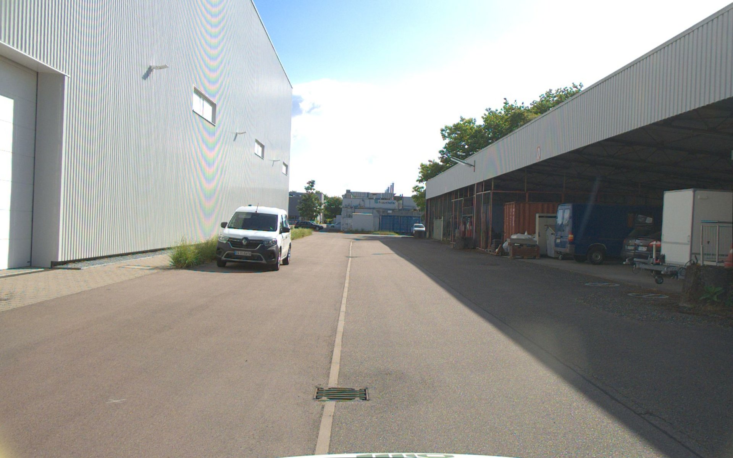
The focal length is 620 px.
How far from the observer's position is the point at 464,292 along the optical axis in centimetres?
1368

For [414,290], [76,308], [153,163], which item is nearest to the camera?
[76,308]

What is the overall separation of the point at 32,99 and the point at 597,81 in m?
15.5

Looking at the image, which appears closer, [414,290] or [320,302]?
[320,302]

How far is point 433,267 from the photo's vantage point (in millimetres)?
21139

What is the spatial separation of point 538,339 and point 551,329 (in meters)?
0.82

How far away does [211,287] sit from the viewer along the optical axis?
1310 cm

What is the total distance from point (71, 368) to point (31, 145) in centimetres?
1034

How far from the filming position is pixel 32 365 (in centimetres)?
586

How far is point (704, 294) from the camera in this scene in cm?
1113

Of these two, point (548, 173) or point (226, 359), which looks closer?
point (226, 359)

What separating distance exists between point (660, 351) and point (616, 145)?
77.4ft

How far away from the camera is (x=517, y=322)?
378 inches

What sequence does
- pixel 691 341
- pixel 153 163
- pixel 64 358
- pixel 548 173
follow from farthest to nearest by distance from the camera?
pixel 548 173 > pixel 153 163 > pixel 691 341 > pixel 64 358

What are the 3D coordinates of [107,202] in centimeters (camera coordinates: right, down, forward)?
(-746, -62, 1739)

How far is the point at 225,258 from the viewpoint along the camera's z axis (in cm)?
1733

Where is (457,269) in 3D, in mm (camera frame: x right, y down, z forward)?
(2821, 1387, 20334)

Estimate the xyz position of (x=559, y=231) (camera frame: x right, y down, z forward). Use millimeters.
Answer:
(7679, 253, 25339)

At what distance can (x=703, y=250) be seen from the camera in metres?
15.1

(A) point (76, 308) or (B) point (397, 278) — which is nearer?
(A) point (76, 308)

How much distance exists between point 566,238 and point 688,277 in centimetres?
1306

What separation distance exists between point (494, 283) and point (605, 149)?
1364 centimetres

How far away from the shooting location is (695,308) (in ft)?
36.0
